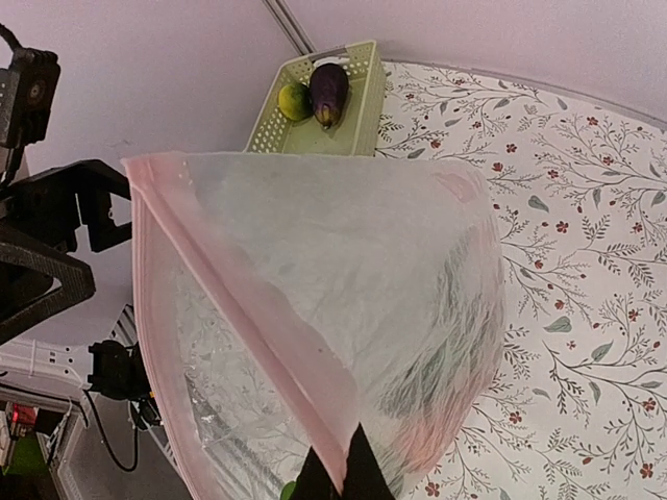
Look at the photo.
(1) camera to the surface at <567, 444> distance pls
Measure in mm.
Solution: Estimated at 284 mm.
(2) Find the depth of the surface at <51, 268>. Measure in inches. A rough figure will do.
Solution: Around 5 in.
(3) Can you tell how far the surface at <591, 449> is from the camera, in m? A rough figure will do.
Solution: Its depth is about 0.27 m.
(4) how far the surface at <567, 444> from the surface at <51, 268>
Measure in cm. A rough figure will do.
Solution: About 46 cm apart.
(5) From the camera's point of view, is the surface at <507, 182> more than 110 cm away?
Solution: Nope.
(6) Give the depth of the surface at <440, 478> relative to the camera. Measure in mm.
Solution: 329 mm.
